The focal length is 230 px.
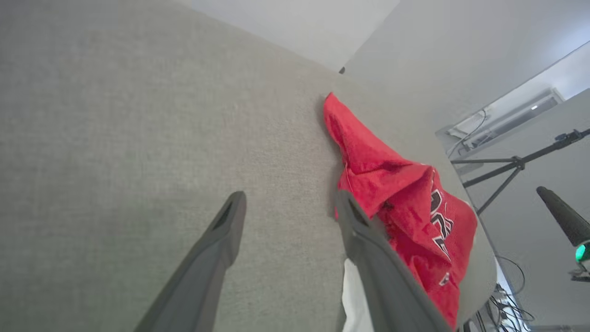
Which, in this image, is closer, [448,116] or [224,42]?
[224,42]

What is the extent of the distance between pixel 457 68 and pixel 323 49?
65.0 centimetres

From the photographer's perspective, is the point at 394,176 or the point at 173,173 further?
the point at 394,176

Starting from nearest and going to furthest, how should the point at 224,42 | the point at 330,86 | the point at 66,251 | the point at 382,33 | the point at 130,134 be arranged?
the point at 66,251
the point at 130,134
the point at 224,42
the point at 330,86
the point at 382,33

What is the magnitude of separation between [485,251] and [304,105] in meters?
0.473

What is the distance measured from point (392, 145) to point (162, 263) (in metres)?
0.385

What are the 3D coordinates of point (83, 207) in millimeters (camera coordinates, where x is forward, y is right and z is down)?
(144, -140, 32)

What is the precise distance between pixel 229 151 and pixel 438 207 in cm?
27.8

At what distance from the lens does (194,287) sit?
61 mm

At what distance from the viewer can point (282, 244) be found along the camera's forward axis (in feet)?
0.681

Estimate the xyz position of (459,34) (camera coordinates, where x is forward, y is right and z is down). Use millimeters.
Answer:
(752, 569, -429)

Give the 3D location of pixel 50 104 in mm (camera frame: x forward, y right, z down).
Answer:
(163, -185, -42)

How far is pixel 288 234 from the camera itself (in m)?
0.215

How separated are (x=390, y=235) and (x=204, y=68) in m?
0.301

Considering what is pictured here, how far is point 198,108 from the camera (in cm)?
23.0

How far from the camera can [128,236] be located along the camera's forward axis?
0.496 ft

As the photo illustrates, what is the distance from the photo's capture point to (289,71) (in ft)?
1.190

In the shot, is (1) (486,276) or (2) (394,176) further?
(1) (486,276)

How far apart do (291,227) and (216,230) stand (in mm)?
146

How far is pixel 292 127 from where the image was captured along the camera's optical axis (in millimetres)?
287

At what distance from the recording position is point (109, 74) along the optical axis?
0.656ft

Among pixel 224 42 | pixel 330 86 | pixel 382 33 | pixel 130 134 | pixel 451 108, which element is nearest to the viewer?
pixel 130 134

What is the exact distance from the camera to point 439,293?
10.77 inches
